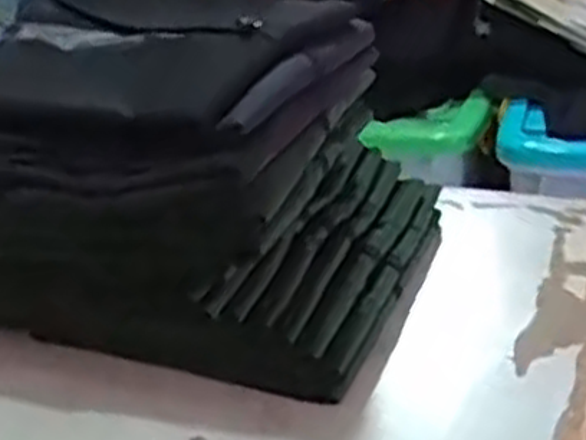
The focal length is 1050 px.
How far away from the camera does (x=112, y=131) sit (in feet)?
2.209

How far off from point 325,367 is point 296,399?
0.037 metres

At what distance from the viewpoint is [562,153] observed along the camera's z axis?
6.029 feet

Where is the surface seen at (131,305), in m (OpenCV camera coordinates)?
(-0.115, 0.061, 0.755)

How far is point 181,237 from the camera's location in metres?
0.690

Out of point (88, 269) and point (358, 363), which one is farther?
point (358, 363)

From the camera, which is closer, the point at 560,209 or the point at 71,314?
the point at 71,314

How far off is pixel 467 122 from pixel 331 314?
1.274 m

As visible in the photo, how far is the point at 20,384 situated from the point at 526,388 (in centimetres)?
38.1

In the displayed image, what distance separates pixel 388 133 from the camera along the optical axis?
1.981 meters

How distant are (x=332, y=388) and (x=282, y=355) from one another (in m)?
0.044

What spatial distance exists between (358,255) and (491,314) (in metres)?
0.123

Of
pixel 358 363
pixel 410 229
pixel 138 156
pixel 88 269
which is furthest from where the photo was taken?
pixel 410 229

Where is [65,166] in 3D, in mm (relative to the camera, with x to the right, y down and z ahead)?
(-148, -35, 687)

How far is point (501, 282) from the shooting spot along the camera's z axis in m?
0.867

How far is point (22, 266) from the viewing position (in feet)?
2.471

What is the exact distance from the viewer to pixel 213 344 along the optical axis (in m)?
0.763

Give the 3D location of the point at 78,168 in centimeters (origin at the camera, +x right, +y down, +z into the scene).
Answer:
(-13.9, -3.3, 68.5)

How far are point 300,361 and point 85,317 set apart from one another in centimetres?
17.0

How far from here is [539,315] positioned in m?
0.816

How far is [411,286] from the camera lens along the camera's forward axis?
87.5 centimetres

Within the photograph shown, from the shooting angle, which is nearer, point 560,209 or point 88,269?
point 88,269

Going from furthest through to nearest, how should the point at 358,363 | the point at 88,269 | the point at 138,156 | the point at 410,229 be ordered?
the point at 410,229 > the point at 358,363 > the point at 88,269 > the point at 138,156
